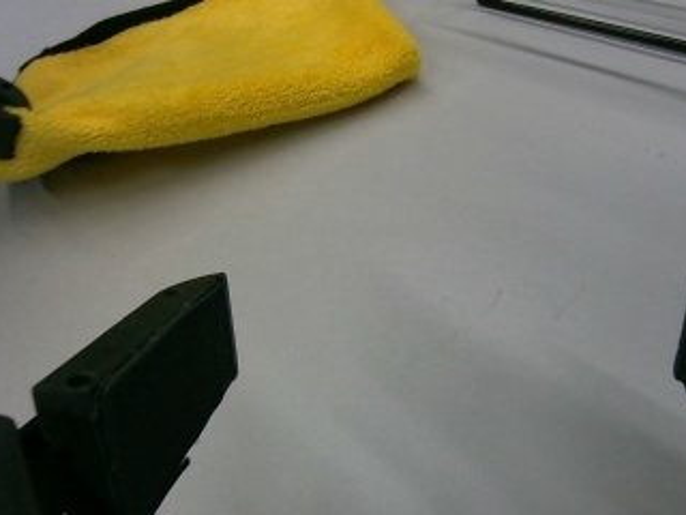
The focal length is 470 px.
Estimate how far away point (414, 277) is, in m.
0.157
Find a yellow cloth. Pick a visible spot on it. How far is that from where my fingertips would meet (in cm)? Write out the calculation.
Where the fingertips would meet: pixel (447, 284), depth ≈ 11.2 cm
Yellow cloth: pixel (245, 65), depth ≈ 22.1 cm
Forward = object depth - fingertip depth = 22.1 - 11.2 = 10.9 cm
Right of the fingertips ≈ -8.7 cm
Down from the fingertips ≈ -9.8 cm
Distance = √(forward² + right² + down²) = √(10.9² + (-8.7)² + (-9.8)²) = 17.0 cm
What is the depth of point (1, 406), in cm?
15.8
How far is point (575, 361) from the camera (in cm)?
13.0
